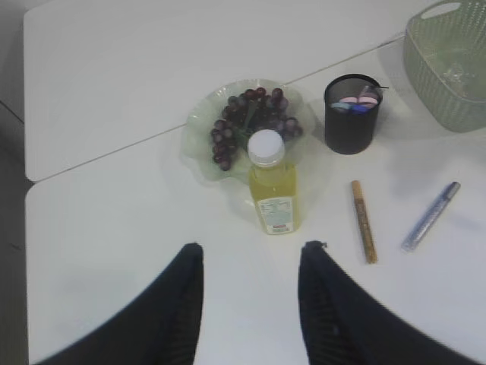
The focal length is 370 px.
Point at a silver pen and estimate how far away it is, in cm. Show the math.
Location: (424, 224)
Endpoints: (405, 250), (457, 181)
Apparent span = √((457 - 405)² + (250 - 181)²) = 86 px
Actual span ≈ 13.2 cm
Depth = focal length × actual span / apparent span = 370 × 13.2 / 86 = 56.8 cm
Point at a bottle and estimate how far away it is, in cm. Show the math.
Location: (272, 176)
Endpoints: (249, 183), (296, 179)
Apparent span = √((296 - 249)² + (183 - 179)²) = 47 px
Actual span ≈ 5.8 cm
Depth = focal length × actual span / apparent span = 370 × 5.8 / 47 = 45.7 cm
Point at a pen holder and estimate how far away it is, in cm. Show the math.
Location: (348, 127)
Endpoints: (353, 74), (353, 153)
Apparent span = 153 - 74 = 79 px
Actual span ≈ 12.6 cm
Depth = focal length × actual span / apparent span = 370 × 12.6 / 79 = 59.0 cm
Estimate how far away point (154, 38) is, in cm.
86.7
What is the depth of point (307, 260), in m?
0.10
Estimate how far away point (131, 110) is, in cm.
75.9
